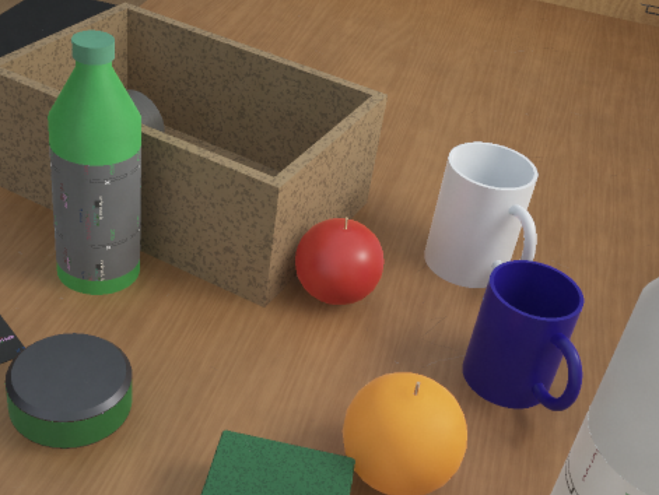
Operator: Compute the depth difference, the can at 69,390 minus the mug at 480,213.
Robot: -16.3 cm
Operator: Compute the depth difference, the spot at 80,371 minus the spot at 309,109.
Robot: -24.8 cm
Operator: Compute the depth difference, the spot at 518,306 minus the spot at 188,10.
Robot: -50.1 cm
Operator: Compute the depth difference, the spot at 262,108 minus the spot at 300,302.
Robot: 12.8 cm
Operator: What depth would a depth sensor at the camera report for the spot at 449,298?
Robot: 79.2 cm
